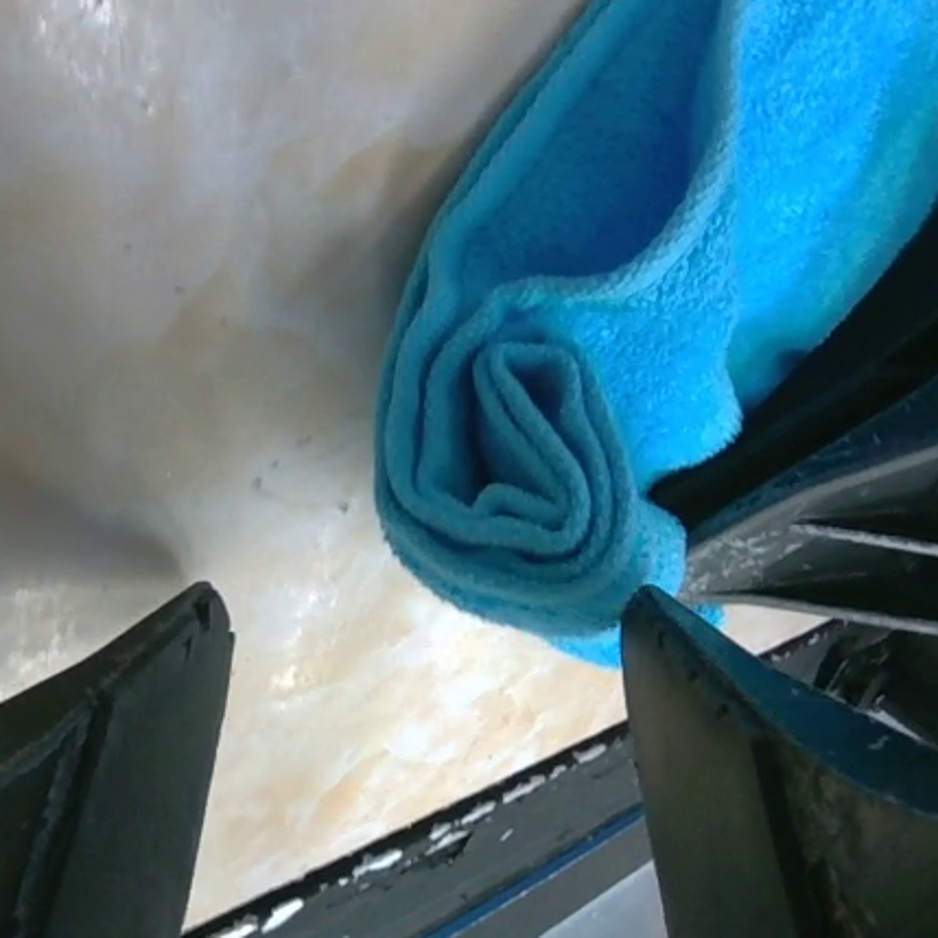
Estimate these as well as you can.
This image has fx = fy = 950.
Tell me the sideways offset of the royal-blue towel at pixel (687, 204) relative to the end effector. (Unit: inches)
Estimate: 1.6 inches to the right.

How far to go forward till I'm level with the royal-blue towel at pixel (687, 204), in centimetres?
It's 4.3 centimetres.

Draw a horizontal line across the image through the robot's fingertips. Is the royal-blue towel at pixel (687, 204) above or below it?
The royal-blue towel at pixel (687, 204) appears above the robot's fingertips in the image.

